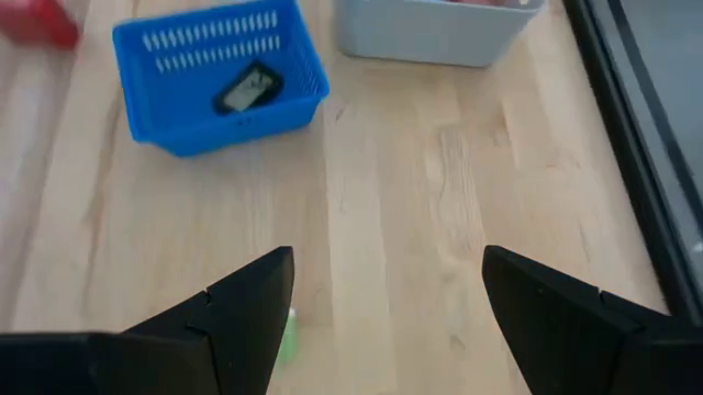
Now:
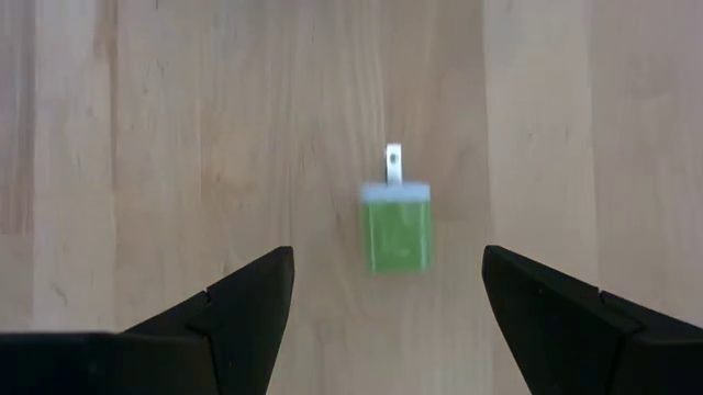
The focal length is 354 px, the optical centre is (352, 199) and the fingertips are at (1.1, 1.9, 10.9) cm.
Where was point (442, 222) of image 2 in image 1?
[303, 328]
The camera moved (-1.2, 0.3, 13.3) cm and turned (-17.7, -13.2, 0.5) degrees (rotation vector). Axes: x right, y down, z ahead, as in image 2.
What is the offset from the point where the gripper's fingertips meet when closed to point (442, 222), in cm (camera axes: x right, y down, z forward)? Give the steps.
Same point in image 1: (303, 328)
Lens distortion: small
With the camera's turn undone = (303, 328) rotated by (17.7, 13.2, -0.5) degrees = (387, 213)
Disparity in x = 387 - 442 = -55 px
Pixels from centre = 387 - 352 = 35 px
Depth = (focal length * move right - pixels from centre * move ahead) / disparity = (354 * (-1.2) - 35 * 13.3) / (-55) = (-424.8 - 465.5) / (-55) = -890.3 / (-55) = 16.2 cm
Right of the camera = (x - centre x) * depth / focal length = (442 - 352) * 16.2 / 354 = 4.1 cm
Down from the camera = (y - centre y) * depth / focal length = (222 - 199) * 16.2 / 354 = 1.1 cm
From the fingertips = (right, down, depth) - fingertips = (4.1, 1.1, 16.2) - (1.1, 1.9, 10.9) = (3.0, -0.8, 5.3) cm
Between the fingers? no
